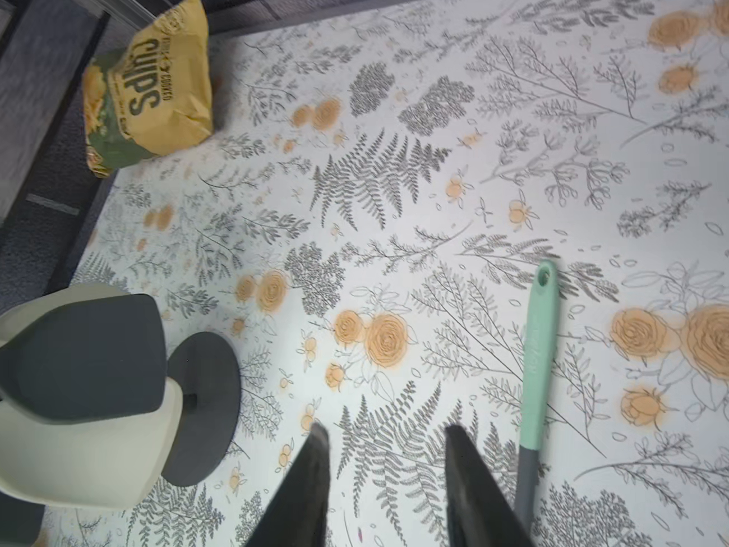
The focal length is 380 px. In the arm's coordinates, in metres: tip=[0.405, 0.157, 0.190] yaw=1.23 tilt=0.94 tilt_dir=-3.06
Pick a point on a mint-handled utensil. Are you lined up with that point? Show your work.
Mint-handled utensil: at (542, 311)
Going straight down, the gripper lands at: (520, 411)
Error right in the picture ≈ 0.021 m
Error up in the picture ≈ 0.058 m
Picture right, in the arm's axes = (cos(yaw), sin(yaw)) = (cos(1.23), sin(1.23)) = (0.334, 0.942)
Picture up, in the arm's axes = (-sin(yaw), cos(yaw)) = (-0.942, 0.334)
Move = error right · picture right + error up · picture up = 0.021 · (0.334, 0.942) + 0.058 · (-0.942, 0.334) = (-0.048, 0.039) m
Target = tip + move = (0.405, 0.157) + (-0.048, 0.039) = (0.357, 0.196) m
Length of the move = √((-0.048)² + 0.039²) = 0.062 m
Lined up (within 0.02 m)? 0.062 ≥ 0.02, so no
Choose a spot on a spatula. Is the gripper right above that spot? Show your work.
Spatula: at (82, 367)
Going straight down, the gripper lands at: (520, 411)
Error right in the picture ≈ -0.263 m
Error up in the picture ≈ 0.021 m
Picture right, in the arm's axes = (cos(yaw), sin(yaw)) = (cos(1.23), sin(1.23)) = (0.334, 0.942)
Picture up, in the arm's axes = (-sin(yaw), cos(yaw)) = (-0.942, 0.334)
Move = error right · picture right + error up · picture up = -0.263 · (0.334, 0.942) + 0.021 · (-0.942, 0.334) = (-0.108, -0.241) m
Target = tip + move = (0.405, 0.157) + (-0.108, -0.241) = (0.297, -0.084) m
Length of the move = √((-0.108)² + (-0.241)²) = 0.264 m
Lined up (within 0.02 m)? 0.264 ≥ 0.02, so no
